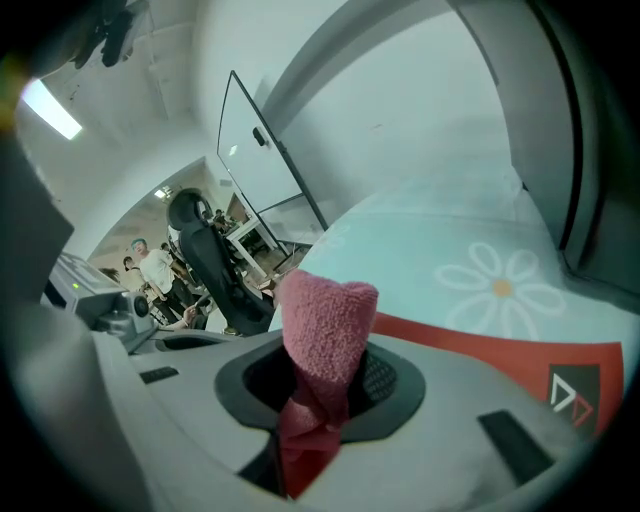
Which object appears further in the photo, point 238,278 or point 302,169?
point 302,169

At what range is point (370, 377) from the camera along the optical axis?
61mm

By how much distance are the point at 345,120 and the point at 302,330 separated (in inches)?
36.33

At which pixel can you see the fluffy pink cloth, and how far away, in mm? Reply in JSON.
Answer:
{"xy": [327, 318], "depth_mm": 63}

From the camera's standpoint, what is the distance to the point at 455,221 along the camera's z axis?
20.6 cm

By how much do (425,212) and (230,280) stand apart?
88.2cm

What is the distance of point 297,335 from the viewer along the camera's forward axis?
0.065 meters

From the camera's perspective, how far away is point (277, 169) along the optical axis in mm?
822

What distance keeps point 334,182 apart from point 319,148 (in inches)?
9.70

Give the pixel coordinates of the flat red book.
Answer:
[470, 350]

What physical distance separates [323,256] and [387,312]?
0.199m

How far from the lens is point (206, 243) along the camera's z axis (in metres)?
0.593

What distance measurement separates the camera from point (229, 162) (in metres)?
1.245

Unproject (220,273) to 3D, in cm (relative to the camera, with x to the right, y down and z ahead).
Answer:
(-50.3, 9.3, 66.4)

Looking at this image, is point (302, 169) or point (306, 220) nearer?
point (302, 169)

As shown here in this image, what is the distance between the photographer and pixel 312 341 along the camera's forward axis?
0.206 feet

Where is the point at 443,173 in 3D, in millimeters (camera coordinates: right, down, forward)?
(375, -251, 358)

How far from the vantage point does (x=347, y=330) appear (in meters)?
0.062

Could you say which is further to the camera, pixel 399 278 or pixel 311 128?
pixel 311 128
